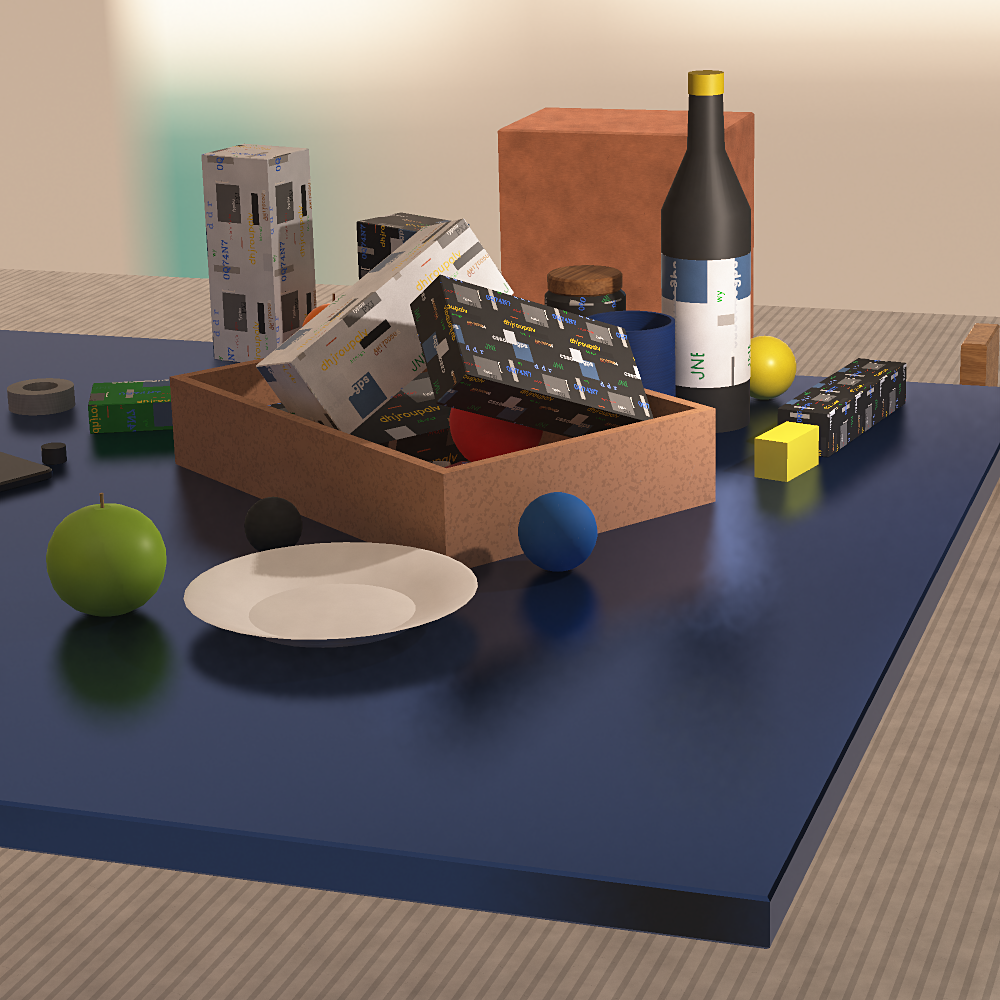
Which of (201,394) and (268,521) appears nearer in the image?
(268,521)

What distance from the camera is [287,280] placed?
7.682 ft

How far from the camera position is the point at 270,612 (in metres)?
1.67

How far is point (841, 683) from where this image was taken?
153.2 centimetres

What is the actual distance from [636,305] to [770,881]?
3533 mm

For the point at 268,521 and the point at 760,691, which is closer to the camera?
the point at 760,691

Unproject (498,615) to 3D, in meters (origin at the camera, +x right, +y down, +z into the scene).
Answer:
(-0.001, 0.079, 1.667)

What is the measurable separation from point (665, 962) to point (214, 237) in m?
1.21

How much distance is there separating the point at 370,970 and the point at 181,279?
430.2 cm

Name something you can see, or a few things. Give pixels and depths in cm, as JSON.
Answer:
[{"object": "box", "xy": [526, 361], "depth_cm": 183.0}]

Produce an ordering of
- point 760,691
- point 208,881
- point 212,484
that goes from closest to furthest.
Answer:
point 760,691 < point 212,484 < point 208,881

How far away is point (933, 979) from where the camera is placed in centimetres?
302.4

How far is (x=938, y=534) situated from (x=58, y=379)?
86.1cm

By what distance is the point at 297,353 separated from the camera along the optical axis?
186.1cm

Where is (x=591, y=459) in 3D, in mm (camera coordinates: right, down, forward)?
(68, -30, 1813)

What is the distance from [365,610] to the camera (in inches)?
65.80

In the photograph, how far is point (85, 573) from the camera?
5.396 feet

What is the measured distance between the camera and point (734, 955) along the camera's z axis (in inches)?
121.90
